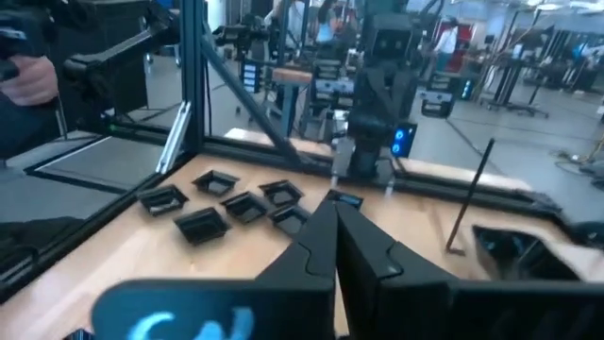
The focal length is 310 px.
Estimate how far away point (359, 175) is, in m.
0.603
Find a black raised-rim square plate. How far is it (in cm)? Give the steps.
Position in the image: (214, 182)
Opposite edges: (198, 177), (232, 188)
Span in the image = sqrt((232 - 198)**2 + (188 - 177)**2) = 36 px
True span ~ 6.2 cm
Depth = focal length * true span / span in the image = 310 * 6.2 / 36 = 53.4 cm
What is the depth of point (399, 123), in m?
0.413
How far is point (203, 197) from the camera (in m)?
0.489
